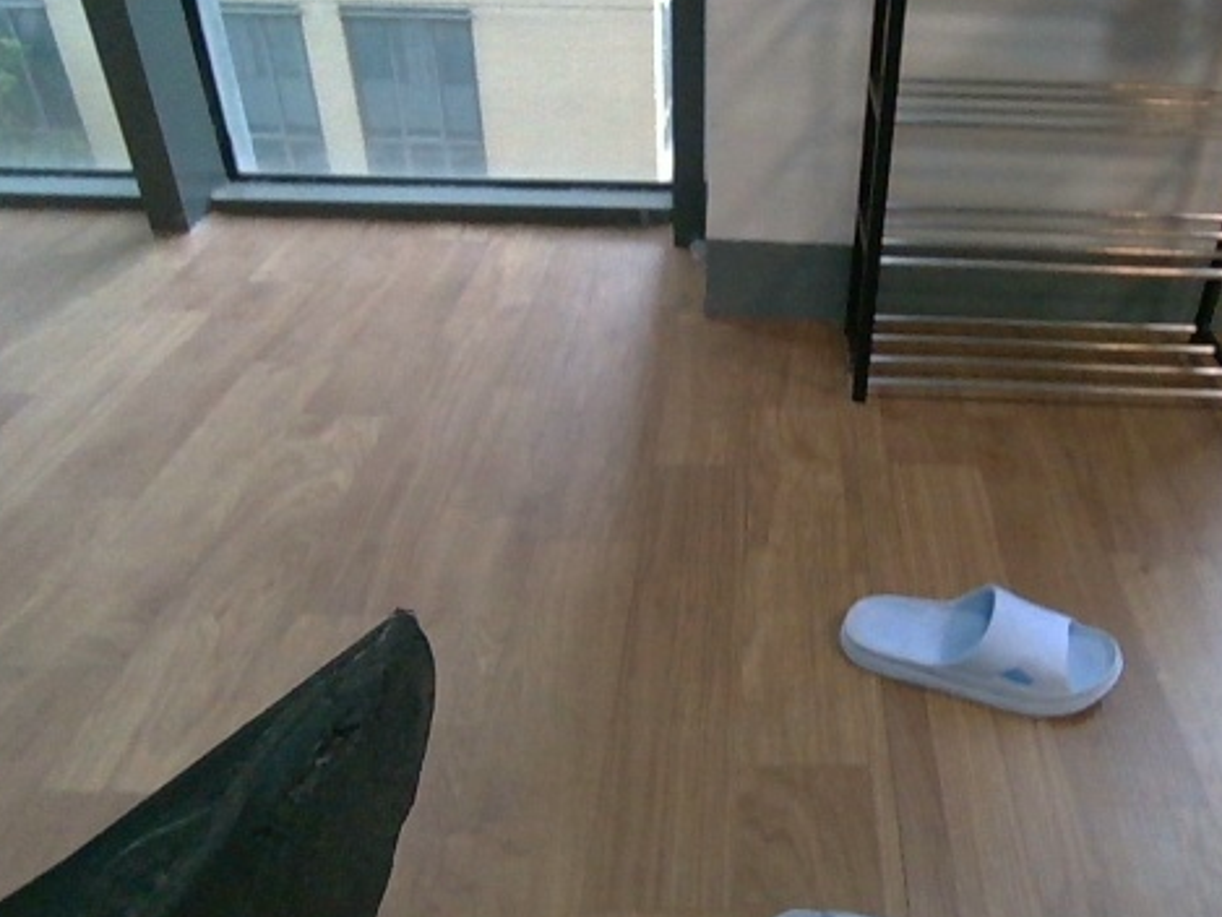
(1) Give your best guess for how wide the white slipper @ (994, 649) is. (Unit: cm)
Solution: 9.4 cm
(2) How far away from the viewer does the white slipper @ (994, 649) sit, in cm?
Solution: 82.6 cm
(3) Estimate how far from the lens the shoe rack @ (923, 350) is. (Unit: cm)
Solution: 134.8 cm
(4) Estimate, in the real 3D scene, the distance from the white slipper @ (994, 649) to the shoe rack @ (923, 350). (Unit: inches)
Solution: 23.3 in
